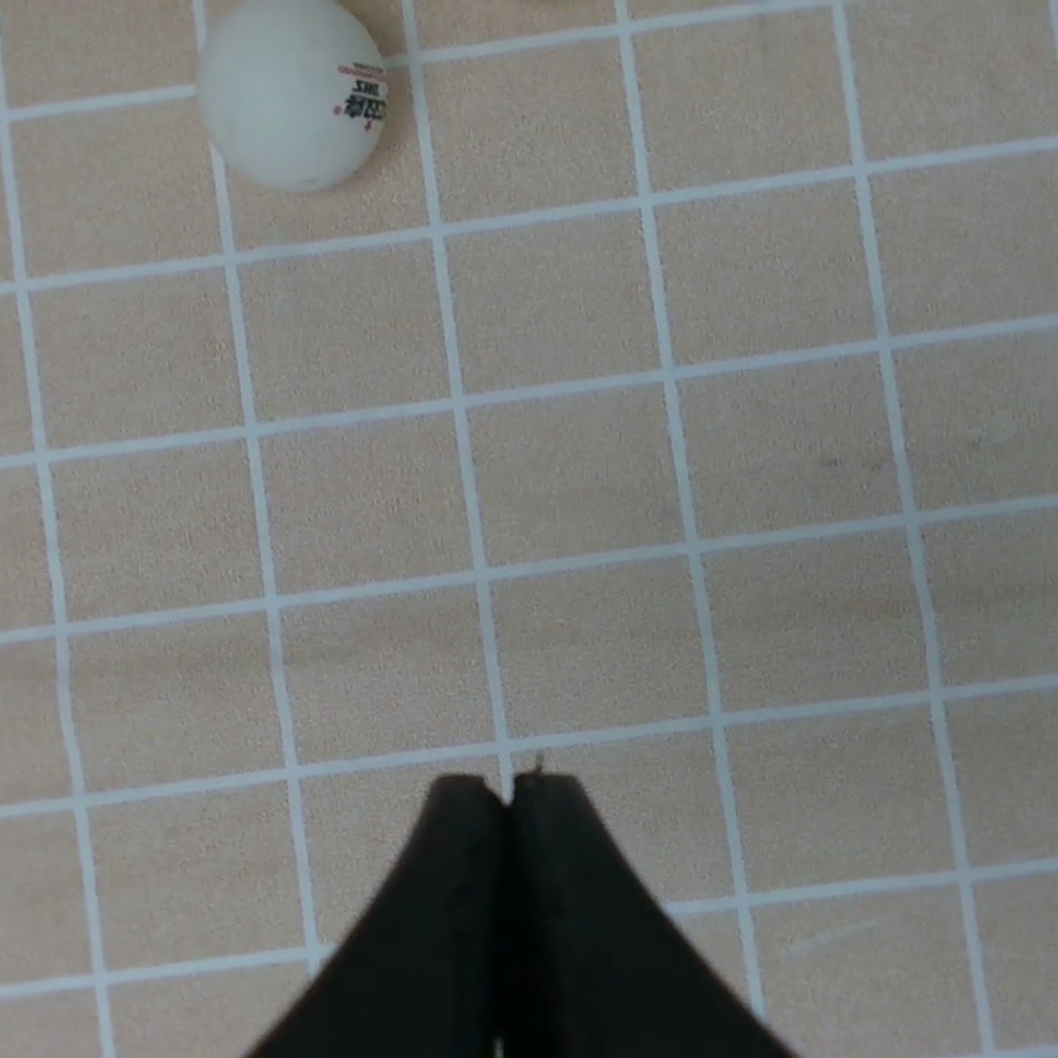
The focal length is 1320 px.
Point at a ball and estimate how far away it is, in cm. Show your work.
Pixel: (291, 75)
Edge pixels: (197, 96), (387, 96)
Size in the image = 387 - 197 = 190 px
Physical size ≈ 3.9 cm
Distance from the camera = focal length · physical size / size in the image = 1320 · 3.9 / 190 = 27.1 cm
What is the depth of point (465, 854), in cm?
9.9
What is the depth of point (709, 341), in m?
0.30
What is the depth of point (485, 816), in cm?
10.5
